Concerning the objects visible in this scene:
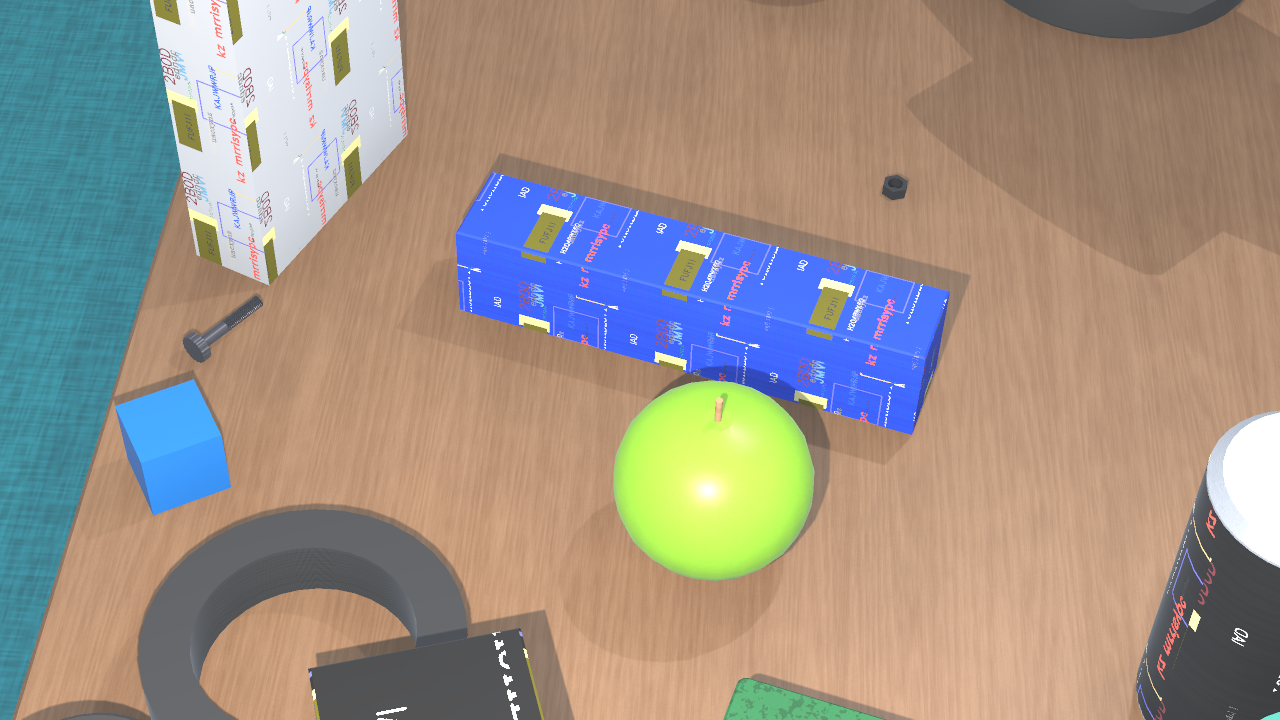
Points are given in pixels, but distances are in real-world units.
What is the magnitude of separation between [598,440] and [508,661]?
190mm

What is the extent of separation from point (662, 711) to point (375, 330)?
0.686 ft

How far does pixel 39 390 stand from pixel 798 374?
1.257m

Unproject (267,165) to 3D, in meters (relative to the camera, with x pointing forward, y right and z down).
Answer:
(0.835, -0.144, -0.075)

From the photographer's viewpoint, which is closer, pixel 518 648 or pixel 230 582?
pixel 518 648

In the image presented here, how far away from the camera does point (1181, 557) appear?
2.262 ft

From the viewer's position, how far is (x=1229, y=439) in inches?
26.34

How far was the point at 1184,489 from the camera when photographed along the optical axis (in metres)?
0.812

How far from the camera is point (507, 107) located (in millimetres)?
949

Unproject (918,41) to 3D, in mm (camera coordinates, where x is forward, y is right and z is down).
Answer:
(985, 127, -145)

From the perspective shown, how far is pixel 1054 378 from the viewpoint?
84.8 cm

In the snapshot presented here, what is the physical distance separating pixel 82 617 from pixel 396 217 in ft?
0.739

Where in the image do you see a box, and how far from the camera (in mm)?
[701, 301], 813 mm

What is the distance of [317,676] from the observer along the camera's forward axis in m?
0.638

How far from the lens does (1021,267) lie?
0.889 meters

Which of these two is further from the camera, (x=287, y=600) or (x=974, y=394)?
(x=974, y=394)

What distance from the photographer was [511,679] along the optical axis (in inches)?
25.15

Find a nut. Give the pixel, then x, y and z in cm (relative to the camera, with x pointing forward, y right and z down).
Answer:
(894,183), at (91.8, 10.8, -7.5)

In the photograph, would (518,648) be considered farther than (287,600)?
No
